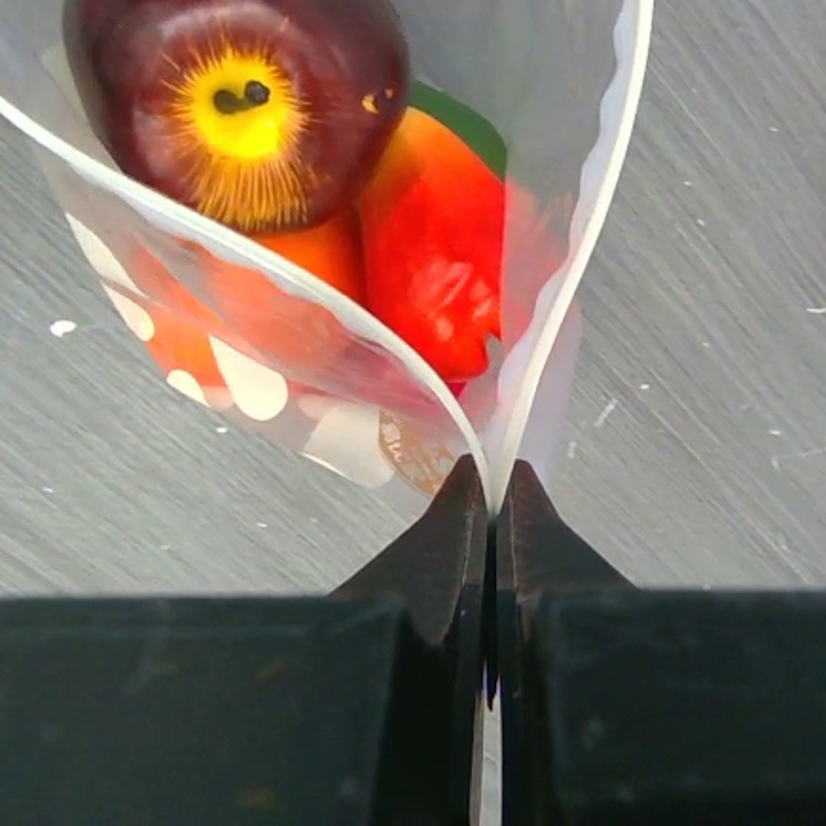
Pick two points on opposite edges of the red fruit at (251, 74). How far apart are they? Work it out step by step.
Real span ~ 6.4 cm
Endpoints: (74, 74), (408, 74)
Span in pixels = 408 - 74 = 334 px
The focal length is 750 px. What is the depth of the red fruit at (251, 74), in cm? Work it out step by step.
Depth = focal length * real span / span in pixels = 750 * 6.4 / 334 = 14.4 cm
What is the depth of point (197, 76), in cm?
13.7
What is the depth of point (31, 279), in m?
0.313
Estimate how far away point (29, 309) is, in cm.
31.5
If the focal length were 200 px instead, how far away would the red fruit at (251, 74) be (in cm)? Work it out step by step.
Depth = focal length * real span / span in pixels = 200 * 6.4 / 334 = 3.8 cm
